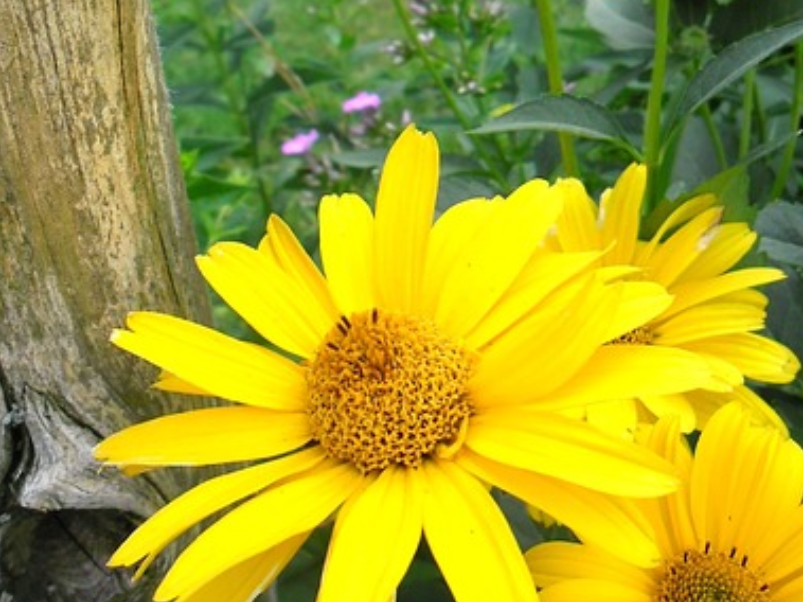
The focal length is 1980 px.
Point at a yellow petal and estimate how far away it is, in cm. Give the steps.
Location: (206, 437)
Edge pixels: (94, 452), (310, 427)
Span in pixels = sqrt((310 - 94)^2 + (452 - 427)^2) = 217 px
Actual span ≈ 2.6 cm
Distance from the camera = focal length * actual span / span in pixels = 1980 * 2.6 / 217 = 23.7 cm
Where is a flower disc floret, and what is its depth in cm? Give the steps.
Location: (388, 391)
Edge pixels: (308, 401), (469, 380)
Span in pixels = sqrt((469 - 308)^2 + (401 - 380)^2) = 162 px
Actual span ≈ 1.9 cm
Distance from the camera = focal length * actual span / span in pixels = 1980 * 1.9 / 162 = 23.2 cm
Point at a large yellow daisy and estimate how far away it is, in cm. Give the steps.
Location: (395, 416)
Edge pixels: (157, 590), (653, 285)
Span in pixels = sqrt((653 - 157)^2 + (590 - 285)^2) = 582 px
Actual span ≈ 6.9 cm
Distance from the camera = focal length * actual span / span in pixels = 1980 * 6.9 / 582 = 23.5 cm
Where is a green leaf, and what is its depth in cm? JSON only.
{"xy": [740, 62], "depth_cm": 27.6}
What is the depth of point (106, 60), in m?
0.259
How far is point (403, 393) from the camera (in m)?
0.234
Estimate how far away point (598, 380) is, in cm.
23.0
